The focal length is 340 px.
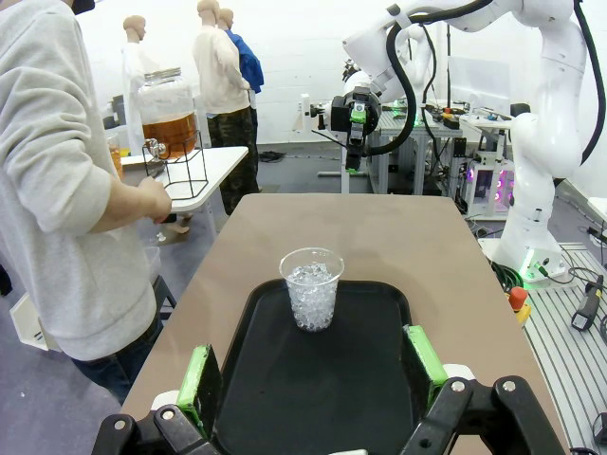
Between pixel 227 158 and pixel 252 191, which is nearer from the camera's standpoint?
pixel 227 158

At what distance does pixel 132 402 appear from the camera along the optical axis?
396mm

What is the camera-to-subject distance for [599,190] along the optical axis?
2.489m

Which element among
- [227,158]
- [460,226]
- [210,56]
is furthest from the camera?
[210,56]

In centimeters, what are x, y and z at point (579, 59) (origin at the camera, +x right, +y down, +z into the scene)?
(55.5, -38.5, 47.0)

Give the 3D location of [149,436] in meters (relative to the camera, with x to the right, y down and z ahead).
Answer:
(-0.050, 0.059, 0.087)

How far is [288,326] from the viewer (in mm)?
527

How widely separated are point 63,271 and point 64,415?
1.265 meters

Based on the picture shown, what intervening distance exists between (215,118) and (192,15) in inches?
98.78

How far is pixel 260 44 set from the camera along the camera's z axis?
12.158ft

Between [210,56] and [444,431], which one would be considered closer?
[444,431]

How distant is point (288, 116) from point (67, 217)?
13.589 ft

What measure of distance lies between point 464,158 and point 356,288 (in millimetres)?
2309

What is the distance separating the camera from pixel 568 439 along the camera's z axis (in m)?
0.399

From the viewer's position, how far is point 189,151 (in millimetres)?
920

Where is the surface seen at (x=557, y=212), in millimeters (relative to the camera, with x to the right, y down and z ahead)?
(2358, -313, 2676)

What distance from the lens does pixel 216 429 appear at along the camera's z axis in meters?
0.370

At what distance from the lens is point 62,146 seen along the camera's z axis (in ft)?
1.115

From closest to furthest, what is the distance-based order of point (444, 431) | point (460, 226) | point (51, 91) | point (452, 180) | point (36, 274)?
point (444, 431)
point (51, 91)
point (36, 274)
point (460, 226)
point (452, 180)

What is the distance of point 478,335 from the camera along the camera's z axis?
1.613 feet

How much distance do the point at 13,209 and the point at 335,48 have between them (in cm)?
416.9

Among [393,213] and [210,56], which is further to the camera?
[210,56]

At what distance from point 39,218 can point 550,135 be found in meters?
0.893
